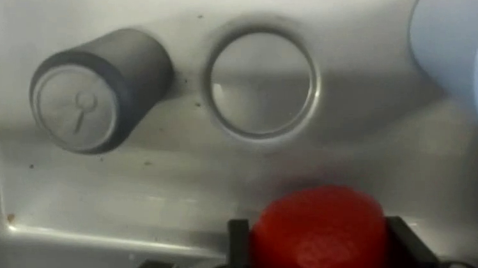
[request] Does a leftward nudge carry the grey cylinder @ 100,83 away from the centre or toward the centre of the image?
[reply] away from the centre
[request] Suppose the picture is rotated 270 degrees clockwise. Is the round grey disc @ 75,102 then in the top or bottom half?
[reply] bottom
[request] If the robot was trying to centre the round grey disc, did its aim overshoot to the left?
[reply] no
